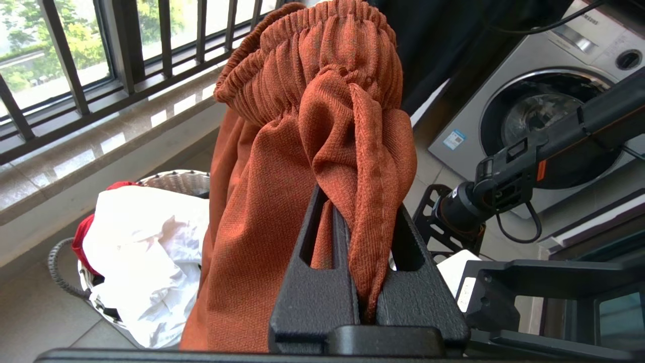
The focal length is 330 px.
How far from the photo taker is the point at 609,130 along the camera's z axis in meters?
0.40

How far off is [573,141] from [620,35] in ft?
2.31

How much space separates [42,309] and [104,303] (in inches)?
16.52

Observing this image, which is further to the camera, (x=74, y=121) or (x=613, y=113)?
(x=74, y=121)

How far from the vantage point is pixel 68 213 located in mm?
864

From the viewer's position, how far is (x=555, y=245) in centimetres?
117.5

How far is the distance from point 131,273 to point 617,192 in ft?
4.63

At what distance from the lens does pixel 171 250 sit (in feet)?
2.08

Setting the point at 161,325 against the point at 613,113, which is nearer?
the point at 613,113

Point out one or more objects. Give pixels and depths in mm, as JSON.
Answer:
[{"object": "round woven laundry basket", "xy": [176, 180], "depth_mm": 759}]

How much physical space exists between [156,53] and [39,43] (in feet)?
0.98

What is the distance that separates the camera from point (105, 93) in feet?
2.84

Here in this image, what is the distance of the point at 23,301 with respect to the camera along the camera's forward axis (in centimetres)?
83.9

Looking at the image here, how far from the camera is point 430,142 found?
1705mm

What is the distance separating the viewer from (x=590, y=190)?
1.14m

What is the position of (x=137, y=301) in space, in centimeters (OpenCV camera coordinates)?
(-33.3, 20.4, 58.6)

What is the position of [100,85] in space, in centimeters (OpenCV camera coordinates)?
(-60.2, -28.0, 87.9)

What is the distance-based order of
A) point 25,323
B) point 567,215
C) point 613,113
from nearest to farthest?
1. point 613,113
2. point 25,323
3. point 567,215
